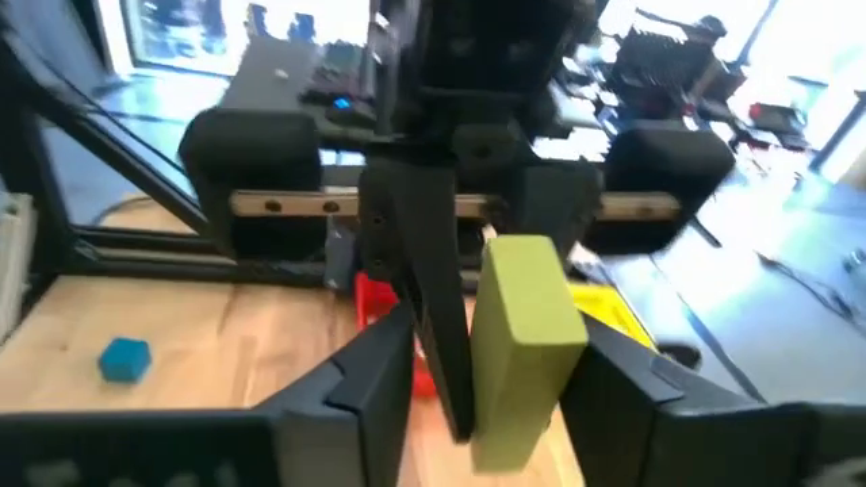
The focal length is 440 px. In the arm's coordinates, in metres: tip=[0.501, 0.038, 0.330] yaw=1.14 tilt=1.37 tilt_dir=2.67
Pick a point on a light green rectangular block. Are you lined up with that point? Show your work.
Light green rectangular block: pixel (531, 337)
Where the gripper would land if lowered straight down: (484, 318)
Gap right in the picture: about 0.003 m
Gap up in the picture: about -0.022 m
Picture right, in the arm's axes = (cos(yaw), sin(yaw)) = (cos(1.14), sin(1.14)) = (0.418, 0.909)
Picture up, in the arm's axes = (-sin(yaw), cos(yaw)) = (-0.909, 0.418)
Move = gap right * picture right + gap up * picture up = 0.003 * (0.418, 0.909) + (-0.022) * (-0.909, 0.418) = (0.021, -0.006) m
New position = tip + move = (0.501, 0.038) + (0.021, -0.006) = (0.522, 0.032) m
Distance to move = sqrt(0.021^2 + (-0.006)^2) = 0.022 m
Lined up (within 0.02 m)? 0.022 >= 0.02, so no
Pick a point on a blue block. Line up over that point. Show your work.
Blue block: pixel (125, 359)
Where the gripper would land if lowered straight down: (484, 318)
Gap right in the picture: about -0.255 m
Gap up in the picture: about 0.205 m (measured in the arm's xy plane; from this camera angle, the point appears below the landing spot)
Picture right, in the arm's axes = (cos(yaw), sin(yaw)) = (cos(1.14), sin(1.14)) = (0.418, 0.909)
Picture up, in the arm's axes = (-sin(yaw), cos(yaw)) = (-0.909, 0.418)
Move = gap right * picture right + gap up * picture up = -0.255 * (0.418, 0.909) + 0.205 * (-0.909, 0.418) = (-0.293, -0.146) m
New position = tip + move = (0.501, 0.038) + (-0.293, -0.146) = (0.208, -0.108) m
Distance to move = sqrt((-0.293)^2 + (-0.146)^2) = 0.327 m
Lined up before moving (within 0.02 m)? 0.327 >= 0.02, so no
